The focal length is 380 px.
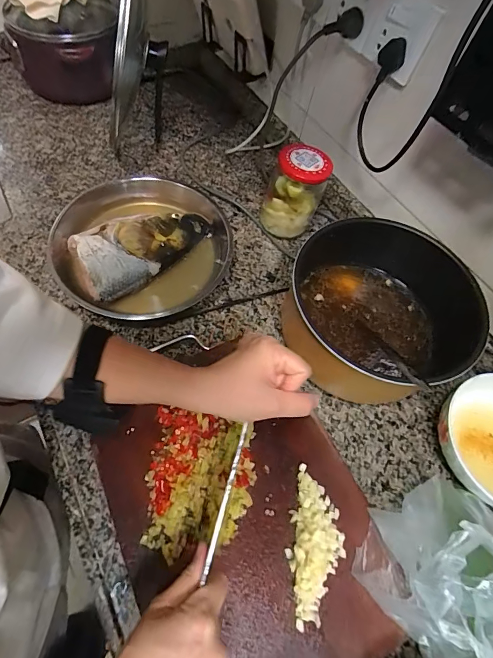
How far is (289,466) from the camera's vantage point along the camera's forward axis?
463 mm

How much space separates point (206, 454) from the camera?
45.0cm

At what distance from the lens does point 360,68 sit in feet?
1.708

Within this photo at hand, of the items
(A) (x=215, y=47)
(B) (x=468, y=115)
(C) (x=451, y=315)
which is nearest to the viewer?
(B) (x=468, y=115)

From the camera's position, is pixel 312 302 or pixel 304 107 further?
pixel 304 107

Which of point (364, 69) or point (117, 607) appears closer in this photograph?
point (117, 607)

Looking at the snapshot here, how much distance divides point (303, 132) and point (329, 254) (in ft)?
0.874

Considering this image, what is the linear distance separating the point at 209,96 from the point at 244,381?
2.510ft

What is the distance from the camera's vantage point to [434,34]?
42.7 centimetres

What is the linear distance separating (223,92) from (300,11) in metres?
0.278

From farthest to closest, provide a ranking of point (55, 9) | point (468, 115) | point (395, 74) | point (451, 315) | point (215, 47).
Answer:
1. point (215, 47)
2. point (55, 9)
3. point (451, 315)
4. point (395, 74)
5. point (468, 115)

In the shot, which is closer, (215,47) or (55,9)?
(55,9)

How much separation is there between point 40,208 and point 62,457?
43.6cm

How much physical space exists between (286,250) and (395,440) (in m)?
0.333

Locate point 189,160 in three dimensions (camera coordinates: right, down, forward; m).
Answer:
(-0.118, -0.350, 0.730)

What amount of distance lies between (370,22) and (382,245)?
29.6cm

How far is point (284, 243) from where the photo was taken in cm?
65.6

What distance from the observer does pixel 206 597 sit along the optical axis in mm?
309

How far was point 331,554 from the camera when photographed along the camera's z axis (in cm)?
42.6

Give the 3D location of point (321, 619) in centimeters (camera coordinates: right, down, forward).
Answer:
(7.3, 28.8, 41.4)

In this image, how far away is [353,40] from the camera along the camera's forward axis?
514 mm

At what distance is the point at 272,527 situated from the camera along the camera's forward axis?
1.436 feet

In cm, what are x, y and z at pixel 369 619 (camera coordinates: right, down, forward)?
(11.9, 28.4, 41.2)
